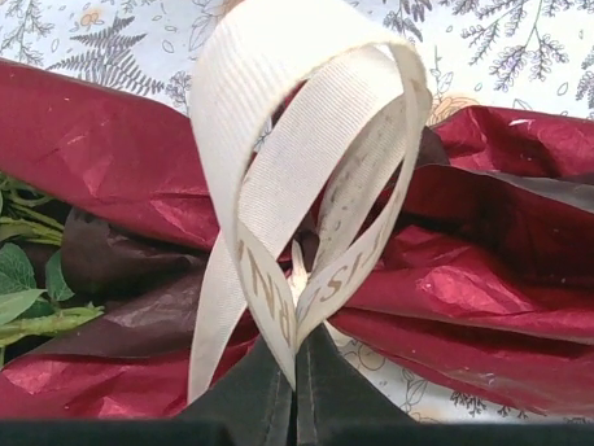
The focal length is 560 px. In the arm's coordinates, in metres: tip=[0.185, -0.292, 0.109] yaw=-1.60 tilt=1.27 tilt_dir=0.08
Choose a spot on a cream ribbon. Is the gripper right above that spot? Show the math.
Cream ribbon: at (301, 126)
Going straight down, the gripper lands at: (300, 318)
Gap right in the image ≈ 0.004 m
Gap up in the image ≈ 0.052 m
Image right, in the arm's axes = (cos(yaw), sin(yaw)) = (cos(-1.60), sin(-1.60)) = (-0.029, -1.000)
Image up, in the arm's axes = (-sin(yaw), cos(yaw)) = (1.000, -0.029)
Move = gap right × image right + gap up × image up = 0.004 × (-0.029, -1.000) + 0.052 × (1.000, -0.029) = (0.052, -0.006) m
Target = tip + move = (0.185, -0.292) + (0.052, -0.006) = (0.237, -0.298) m
Distance to move = √(0.052² + (-0.006)²) = 0.052 m
Lined up (within 0.02 m)? 0.052 ≥ 0.02, so no
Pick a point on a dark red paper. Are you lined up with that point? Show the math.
Dark red paper: at (586, 301)
Going straight down, the gripper lands at: (300, 318)
Gap right in the image ≈ 0.074 m
Gap up in the image ≈ 0.005 m
Image right, in the arm's axes = (cos(yaw), sin(yaw)) = (cos(-1.60), sin(-1.60)) = (-0.029, -1.000)
Image up, in the arm's axes = (-sin(yaw), cos(yaw)) = (1.000, -0.029)
Move = gap right × image right + gap up × image up = 0.074 × (-0.029, -1.000) + 0.005 × (1.000, -0.029) = (0.003, -0.074) m
Target = tip + move = (0.185, -0.292) + (0.003, -0.074) = (0.188, -0.366) m
Distance to move = √(0.003² + (-0.074)²) = 0.074 m
Lined up (within 0.02 m)? 0.074 ≥ 0.02, so no
